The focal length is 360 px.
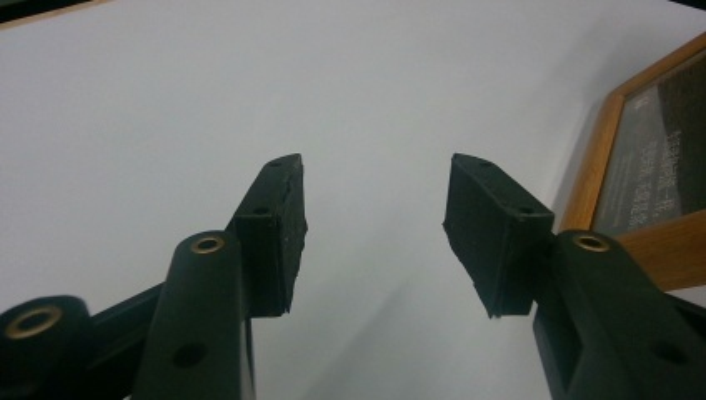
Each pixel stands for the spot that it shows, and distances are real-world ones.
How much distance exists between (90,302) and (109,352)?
10.2 centimetres

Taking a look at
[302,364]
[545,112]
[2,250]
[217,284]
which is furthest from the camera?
[545,112]

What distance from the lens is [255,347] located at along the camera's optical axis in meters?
0.137

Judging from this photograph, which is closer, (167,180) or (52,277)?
(52,277)

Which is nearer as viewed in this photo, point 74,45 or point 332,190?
point 332,190

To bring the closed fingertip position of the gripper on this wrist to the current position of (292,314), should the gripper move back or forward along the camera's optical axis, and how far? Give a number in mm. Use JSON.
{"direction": "forward", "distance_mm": 39}

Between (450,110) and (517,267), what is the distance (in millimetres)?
189

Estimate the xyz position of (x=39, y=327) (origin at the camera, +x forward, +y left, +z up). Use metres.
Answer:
(0.057, 0.050, -0.020)

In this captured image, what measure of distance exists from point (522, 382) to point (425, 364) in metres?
0.036

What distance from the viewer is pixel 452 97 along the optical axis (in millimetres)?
263

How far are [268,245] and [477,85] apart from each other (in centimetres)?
24.6

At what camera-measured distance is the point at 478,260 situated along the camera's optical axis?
91mm

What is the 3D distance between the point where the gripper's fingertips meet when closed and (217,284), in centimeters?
5.6

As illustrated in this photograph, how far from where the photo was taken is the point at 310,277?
158 millimetres

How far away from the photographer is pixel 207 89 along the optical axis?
0.248 m

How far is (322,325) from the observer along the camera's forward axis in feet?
0.473

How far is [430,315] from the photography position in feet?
0.492

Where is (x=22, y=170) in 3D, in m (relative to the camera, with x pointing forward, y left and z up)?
(0.187, 0.173, 0.015)

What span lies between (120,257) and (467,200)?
0.148m

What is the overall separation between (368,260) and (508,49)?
0.259m

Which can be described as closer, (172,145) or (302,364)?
(302,364)

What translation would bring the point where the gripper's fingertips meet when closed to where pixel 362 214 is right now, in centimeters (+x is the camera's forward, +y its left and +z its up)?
(7.7, 0.0, -1.2)

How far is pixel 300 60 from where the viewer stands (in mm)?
282

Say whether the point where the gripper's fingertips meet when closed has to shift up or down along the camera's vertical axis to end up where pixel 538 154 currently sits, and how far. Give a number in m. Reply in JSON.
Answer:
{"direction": "up", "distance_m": 0.024}

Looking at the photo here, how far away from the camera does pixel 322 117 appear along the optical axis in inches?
9.27

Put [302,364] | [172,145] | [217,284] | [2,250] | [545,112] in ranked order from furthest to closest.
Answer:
[545,112] > [172,145] > [2,250] > [302,364] > [217,284]

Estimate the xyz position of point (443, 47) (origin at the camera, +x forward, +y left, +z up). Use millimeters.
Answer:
(314, -79, 133)
